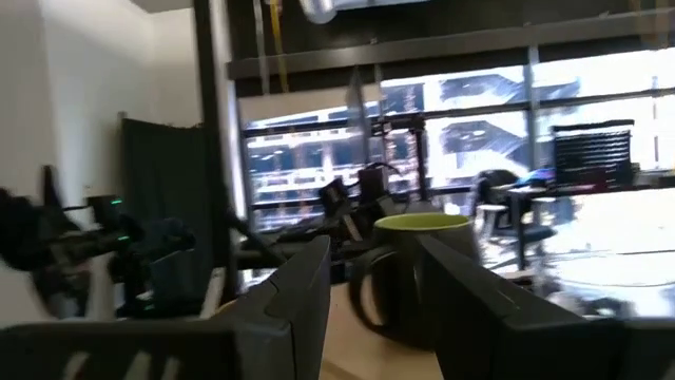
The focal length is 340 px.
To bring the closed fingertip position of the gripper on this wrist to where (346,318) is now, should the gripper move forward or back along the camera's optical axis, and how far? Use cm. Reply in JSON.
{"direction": "forward", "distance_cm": 24.9}

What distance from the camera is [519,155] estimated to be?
3519 millimetres

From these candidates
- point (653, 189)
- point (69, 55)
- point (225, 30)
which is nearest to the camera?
point (653, 189)

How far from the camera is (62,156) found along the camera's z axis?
8.206 ft

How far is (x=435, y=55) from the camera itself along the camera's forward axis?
11.251 ft

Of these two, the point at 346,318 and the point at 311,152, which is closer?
the point at 346,318

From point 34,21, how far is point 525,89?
4.18m

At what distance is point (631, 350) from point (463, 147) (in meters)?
3.76

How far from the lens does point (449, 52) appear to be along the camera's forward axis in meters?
3.40

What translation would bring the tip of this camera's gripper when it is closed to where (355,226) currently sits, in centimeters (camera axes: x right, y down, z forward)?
(1.0, 4.9, 52.7)

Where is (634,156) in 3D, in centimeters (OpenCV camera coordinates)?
(178.3, -20.5, 208.3)

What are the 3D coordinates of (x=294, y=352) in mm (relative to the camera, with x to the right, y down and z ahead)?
(-8, 27, 57)

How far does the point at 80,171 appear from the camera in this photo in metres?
2.63

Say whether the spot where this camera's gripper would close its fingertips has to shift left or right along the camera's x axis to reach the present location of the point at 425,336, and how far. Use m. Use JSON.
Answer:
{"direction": "right", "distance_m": 0.054}

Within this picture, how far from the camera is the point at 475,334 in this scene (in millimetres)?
68

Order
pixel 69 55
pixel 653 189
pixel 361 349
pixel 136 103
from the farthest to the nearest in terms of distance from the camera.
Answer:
pixel 136 103 → pixel 69 55 → pixel 653 189 → pixel 361 349

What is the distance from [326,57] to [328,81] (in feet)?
0.80

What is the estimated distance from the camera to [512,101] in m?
3.49

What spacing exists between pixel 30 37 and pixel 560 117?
4.57 m

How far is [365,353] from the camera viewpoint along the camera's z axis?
28.8 cm

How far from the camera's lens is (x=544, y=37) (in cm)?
331.7

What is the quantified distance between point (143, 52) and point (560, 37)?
13.360 ft

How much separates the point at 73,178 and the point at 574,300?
10.419 feet

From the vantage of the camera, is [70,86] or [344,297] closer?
[344,297]

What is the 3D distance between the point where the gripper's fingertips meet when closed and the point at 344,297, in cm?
32.9

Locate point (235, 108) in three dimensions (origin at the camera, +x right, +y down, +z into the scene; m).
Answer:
(-1.165, -0.876, 3.651)

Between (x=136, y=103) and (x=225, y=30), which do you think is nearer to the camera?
(x=136, y=103)
